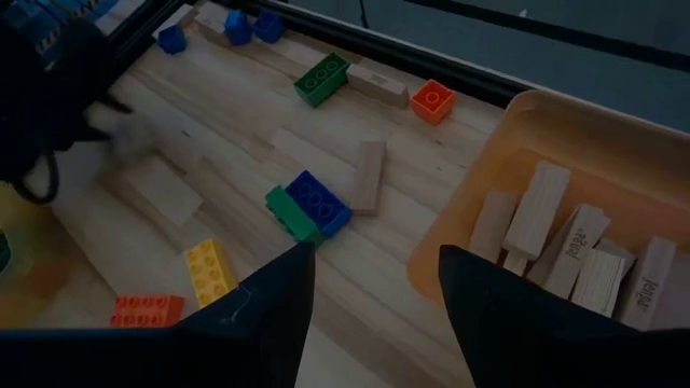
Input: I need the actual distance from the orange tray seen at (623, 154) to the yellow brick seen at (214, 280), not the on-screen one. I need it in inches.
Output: ~15 in.
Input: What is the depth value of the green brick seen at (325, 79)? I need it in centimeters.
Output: ~40 cm.
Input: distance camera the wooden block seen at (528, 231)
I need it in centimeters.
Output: ~26 cm.
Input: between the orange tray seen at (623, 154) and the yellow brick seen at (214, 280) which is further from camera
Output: The yellow brick.
